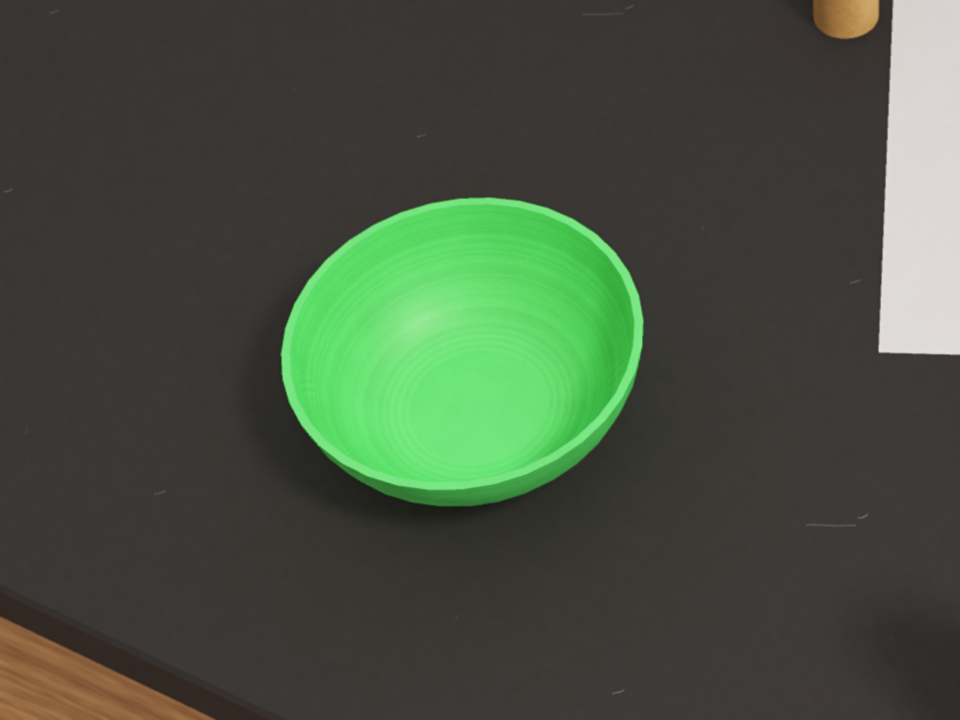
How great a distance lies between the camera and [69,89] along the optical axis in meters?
0.988

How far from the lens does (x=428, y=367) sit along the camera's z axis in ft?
2.831

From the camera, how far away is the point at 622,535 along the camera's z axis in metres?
0.810

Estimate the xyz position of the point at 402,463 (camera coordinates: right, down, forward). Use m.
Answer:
(-0.029, 0.039, 0.835)

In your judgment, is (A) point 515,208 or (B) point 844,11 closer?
(A) point 515,208

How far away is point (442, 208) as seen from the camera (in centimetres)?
85.3

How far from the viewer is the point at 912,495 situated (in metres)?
0.804

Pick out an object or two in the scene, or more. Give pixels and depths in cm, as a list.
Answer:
- bowl [463,350]: 86.6 cm

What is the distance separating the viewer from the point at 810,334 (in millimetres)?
852

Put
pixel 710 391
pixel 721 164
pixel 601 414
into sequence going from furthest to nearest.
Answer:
pixel 721 164, pixel 710 391, pixel 601 414

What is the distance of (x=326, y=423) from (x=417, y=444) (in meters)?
0.037

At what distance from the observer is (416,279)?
867 millimetres

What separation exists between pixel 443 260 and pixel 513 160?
8.0cm

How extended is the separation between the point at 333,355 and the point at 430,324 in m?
0.043

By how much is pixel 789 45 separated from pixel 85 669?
115.5 cm

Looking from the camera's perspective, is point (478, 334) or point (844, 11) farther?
point (844, 11)

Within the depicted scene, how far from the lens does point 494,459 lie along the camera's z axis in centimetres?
83.3

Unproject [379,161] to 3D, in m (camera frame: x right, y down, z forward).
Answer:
(-0.042, -0.083, 0.937)
